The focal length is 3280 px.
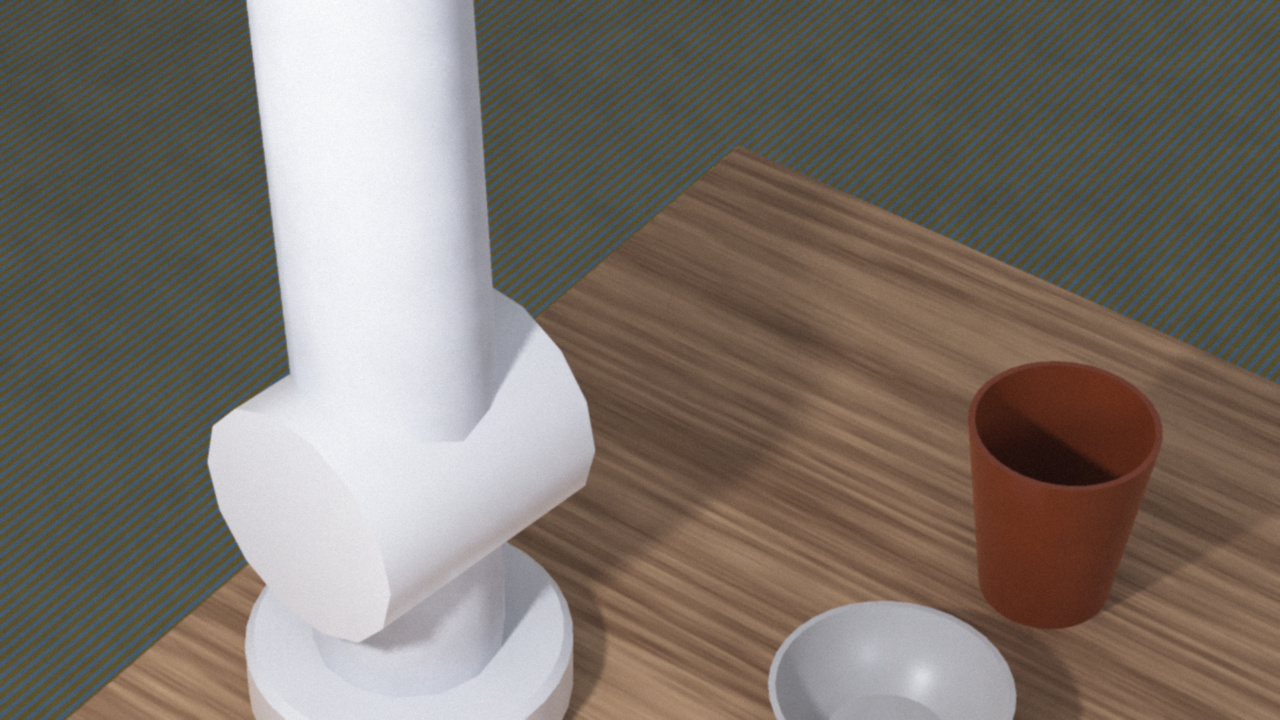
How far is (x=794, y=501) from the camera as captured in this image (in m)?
1.527

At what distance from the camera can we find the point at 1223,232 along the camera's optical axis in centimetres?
313.5

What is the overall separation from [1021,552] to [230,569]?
143.1cm

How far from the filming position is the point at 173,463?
286.4cm

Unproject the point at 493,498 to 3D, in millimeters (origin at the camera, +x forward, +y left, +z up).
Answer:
(1314, 59, -56)

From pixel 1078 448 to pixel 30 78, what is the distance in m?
2.013

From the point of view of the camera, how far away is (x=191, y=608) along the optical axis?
273.0 centimetres

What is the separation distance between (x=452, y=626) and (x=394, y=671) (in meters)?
0.033

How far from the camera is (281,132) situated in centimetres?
121.3

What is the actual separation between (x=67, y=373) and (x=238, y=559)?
11.60 inches

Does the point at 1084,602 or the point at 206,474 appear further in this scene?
the point at 206,474

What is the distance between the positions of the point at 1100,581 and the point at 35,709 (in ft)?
4.553

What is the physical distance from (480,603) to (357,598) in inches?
2.96

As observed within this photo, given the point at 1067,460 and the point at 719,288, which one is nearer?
the point at 1067,460

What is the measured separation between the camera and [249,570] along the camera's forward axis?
1.486 meters

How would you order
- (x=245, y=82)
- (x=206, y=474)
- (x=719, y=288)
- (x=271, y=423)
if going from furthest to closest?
(x=245, y=82)
(x=206, y=474)
(x=719, y=288)
(x=271, y=423)

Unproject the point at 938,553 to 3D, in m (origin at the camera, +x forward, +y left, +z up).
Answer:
(1.502, -0.137, -0.089)

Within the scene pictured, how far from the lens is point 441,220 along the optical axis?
123.2 cm

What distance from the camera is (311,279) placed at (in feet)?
4.093

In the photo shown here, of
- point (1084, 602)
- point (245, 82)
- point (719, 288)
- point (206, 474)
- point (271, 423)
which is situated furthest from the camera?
point (245, 82)

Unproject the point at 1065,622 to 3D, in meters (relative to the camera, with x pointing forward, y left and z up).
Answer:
(1.464, -0.190, -0.117)

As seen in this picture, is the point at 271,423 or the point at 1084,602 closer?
the point at 271,423

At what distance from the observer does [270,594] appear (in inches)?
56.11
